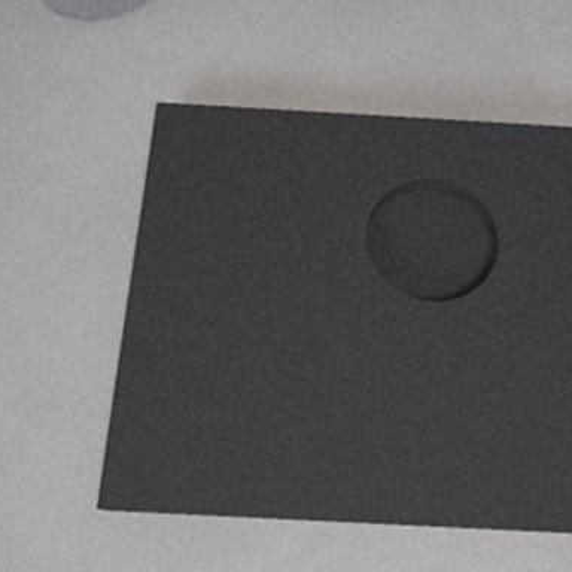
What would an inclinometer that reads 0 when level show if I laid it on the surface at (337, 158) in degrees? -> 0°.
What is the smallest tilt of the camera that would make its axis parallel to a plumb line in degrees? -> 19°.
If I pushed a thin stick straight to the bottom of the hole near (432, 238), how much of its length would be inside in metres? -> 0.010 meters.
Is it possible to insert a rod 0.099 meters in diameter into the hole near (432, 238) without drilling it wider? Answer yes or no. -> No.
